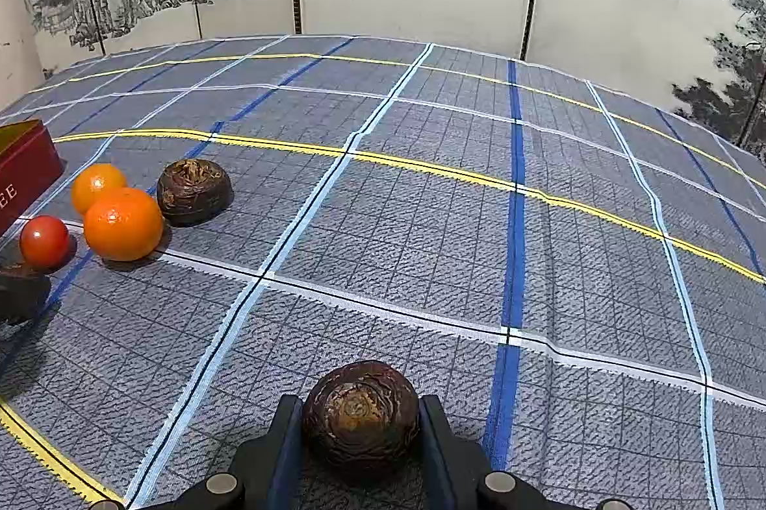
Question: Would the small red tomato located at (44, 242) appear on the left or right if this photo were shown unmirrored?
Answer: Left

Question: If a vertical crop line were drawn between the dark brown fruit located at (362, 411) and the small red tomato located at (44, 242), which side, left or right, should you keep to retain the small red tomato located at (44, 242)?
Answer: Left

